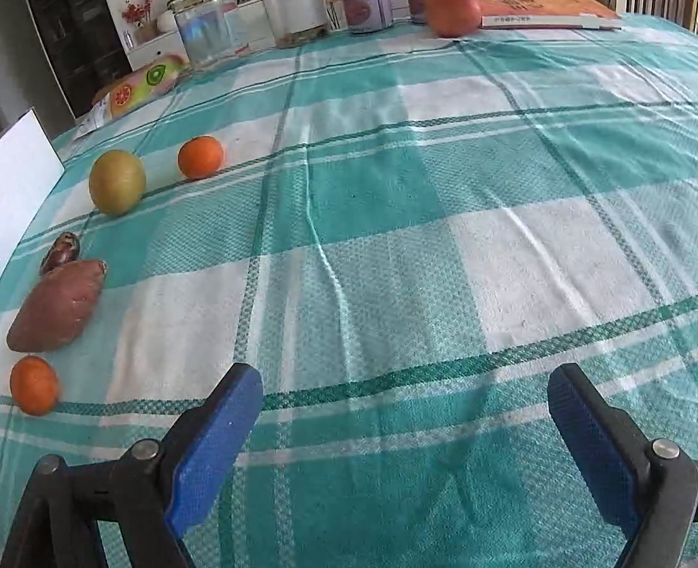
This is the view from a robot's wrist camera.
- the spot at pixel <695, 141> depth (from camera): 178 millimetres
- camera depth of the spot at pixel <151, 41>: 2259 millimetres
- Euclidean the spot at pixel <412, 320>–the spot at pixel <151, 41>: 3192 millimetres
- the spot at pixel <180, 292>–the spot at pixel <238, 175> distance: 100 millimetres
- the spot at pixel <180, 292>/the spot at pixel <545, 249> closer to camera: The spot at pixel <545, 249>
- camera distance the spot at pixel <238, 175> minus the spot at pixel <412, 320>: 104 millimetres
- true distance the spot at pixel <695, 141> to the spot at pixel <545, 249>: 176 millimetres
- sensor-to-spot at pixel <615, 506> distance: 57 millimetres
